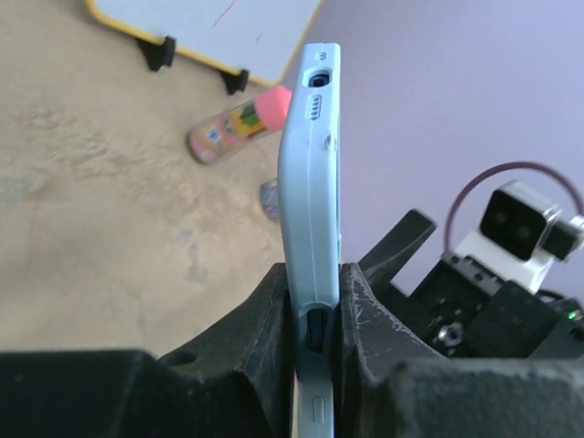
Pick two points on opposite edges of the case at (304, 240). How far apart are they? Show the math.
True size ≈ 1.2 cm
Endpoints: (283, 240), (340, 240)
Size in the image = 340 − 283 = 57 px
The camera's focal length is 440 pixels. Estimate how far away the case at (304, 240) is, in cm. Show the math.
Distance = focal length × true size ÷ size in the image = 440 × 1.2 ÷ 57 = 9.3 cm
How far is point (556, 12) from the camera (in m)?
0.62
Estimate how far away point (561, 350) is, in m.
0.24
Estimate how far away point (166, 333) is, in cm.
35.9
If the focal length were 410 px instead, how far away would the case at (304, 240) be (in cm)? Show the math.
Distance = focal length × true size ÷ size in the image = 410 × 1.2 ÷ 57 = 8.6 cm
